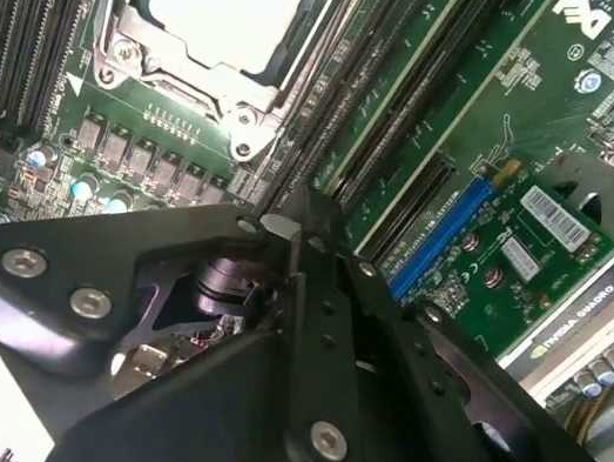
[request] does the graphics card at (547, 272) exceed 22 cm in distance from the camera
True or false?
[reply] false
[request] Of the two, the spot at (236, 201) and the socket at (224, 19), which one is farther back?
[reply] the spot at (236, 201)
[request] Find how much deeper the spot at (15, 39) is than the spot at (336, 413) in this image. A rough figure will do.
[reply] 9 cm
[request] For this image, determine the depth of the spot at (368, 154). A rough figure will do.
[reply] 18 cm
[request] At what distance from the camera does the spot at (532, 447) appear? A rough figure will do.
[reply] 9 cm
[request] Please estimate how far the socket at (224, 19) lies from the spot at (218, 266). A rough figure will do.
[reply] 9 cm
